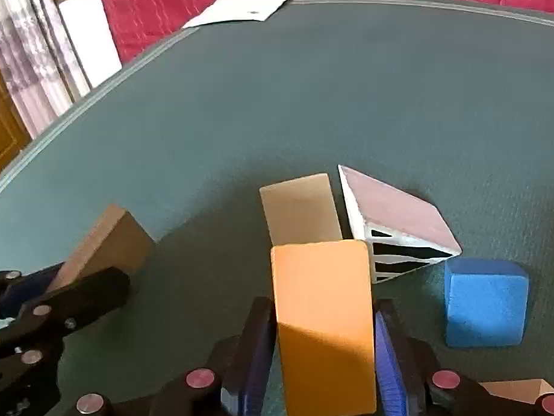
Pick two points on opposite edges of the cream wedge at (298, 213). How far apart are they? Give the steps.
Actual span ~ 3.0 cm
Edges: (265, 221), (335, 205)
Apparent span = sqrt((335 - 265)**2 + (221 - 205)**2) = 72 px
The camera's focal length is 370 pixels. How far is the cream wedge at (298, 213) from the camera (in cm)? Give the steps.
Depth = focal length * actual span / apparent span = 370 * 3.0 / 72 = 15.4 cm
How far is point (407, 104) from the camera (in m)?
0.231
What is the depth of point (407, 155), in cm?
19.6
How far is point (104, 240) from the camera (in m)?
0.142
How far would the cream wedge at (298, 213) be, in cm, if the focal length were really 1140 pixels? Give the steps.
Depth = focal length * actual span / apparent span = 1140 * 3.0 / 72 = 47.5 cm
